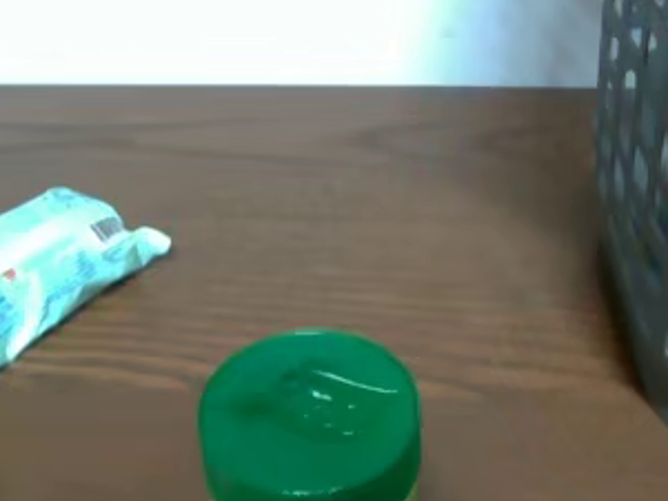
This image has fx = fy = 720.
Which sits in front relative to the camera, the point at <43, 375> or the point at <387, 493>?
The point at <387, 493>

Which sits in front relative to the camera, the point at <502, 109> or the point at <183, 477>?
The point at <183, 477>

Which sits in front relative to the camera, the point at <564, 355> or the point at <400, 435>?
The point at <400, 435>

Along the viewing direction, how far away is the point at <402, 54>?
609 mm

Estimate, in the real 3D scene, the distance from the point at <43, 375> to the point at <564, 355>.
252 mm

